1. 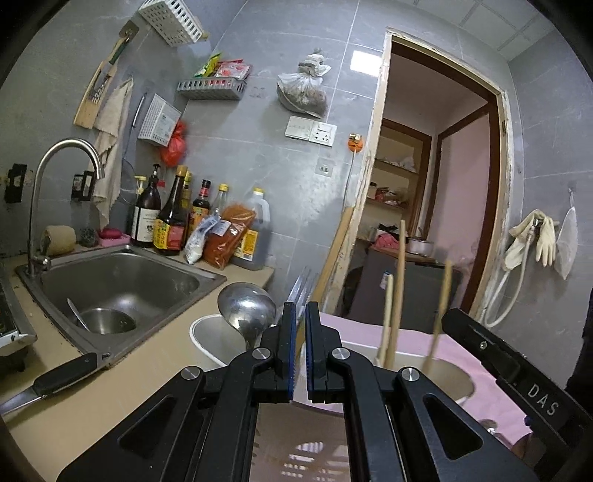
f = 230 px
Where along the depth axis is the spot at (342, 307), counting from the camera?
1792 millimeters, roughly.

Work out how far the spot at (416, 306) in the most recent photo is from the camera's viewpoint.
Looks like 1157 millimeters.

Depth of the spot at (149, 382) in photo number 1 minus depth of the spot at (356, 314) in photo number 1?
Estimated -1338 millimeters.

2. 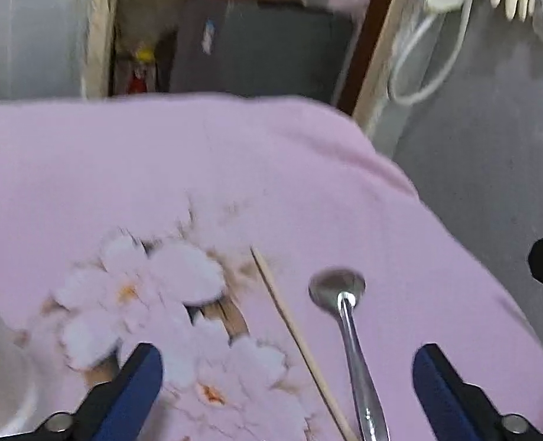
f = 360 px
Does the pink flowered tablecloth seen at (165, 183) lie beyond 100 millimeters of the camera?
yep

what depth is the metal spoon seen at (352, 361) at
Estimated at 180 millimeters.

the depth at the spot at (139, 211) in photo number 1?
Its depth is about 559 millimeters.

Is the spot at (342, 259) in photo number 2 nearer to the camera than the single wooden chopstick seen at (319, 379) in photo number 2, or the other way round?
The single wooden chopstick seen at (319, 379) in photo number 2, I think.

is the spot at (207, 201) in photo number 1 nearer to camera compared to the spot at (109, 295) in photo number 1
nope

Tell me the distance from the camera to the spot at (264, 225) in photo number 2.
About 263 millimeters.

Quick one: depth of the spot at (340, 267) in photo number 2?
Looks like 242 millimeters.

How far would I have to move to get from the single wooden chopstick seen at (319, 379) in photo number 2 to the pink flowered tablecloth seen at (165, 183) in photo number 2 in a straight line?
184 millimeters or so.

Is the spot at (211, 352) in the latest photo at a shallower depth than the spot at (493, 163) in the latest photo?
yep

